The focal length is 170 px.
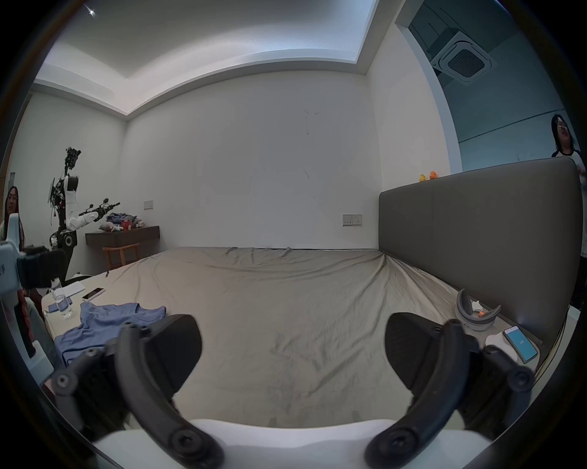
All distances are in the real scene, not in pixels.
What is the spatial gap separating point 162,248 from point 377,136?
2484 millimetres

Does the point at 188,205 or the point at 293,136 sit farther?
the point at 188,205

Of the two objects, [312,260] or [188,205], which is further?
[188,205]

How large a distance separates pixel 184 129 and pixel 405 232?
223.4cm

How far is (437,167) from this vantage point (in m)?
0.651

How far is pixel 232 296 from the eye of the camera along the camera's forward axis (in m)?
0.619

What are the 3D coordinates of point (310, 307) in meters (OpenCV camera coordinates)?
(0.058, 0.246, 0.549)

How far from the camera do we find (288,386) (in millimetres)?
249

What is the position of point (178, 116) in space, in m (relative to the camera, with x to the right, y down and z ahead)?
(-1.305, -1.350, 1.378)

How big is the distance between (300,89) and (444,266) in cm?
182.1

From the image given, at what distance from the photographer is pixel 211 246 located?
1.535 m

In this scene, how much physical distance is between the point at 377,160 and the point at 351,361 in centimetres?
153.0

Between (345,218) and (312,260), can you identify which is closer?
(312,260)

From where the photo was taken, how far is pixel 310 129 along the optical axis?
1348 mm

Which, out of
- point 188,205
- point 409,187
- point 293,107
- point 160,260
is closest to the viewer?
point 409,187

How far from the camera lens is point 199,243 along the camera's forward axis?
1.538 meters

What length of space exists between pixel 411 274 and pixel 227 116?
6.448 feet

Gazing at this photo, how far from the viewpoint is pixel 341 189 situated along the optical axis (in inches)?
55.10

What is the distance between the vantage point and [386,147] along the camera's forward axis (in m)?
1.182

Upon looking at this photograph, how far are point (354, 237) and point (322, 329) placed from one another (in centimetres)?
112.9

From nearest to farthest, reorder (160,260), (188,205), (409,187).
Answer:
(409,187) → (160,260) → (188,205)

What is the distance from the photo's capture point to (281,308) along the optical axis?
0.548 meters

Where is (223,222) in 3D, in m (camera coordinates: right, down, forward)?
(-0.643, -0.113, 1.497)
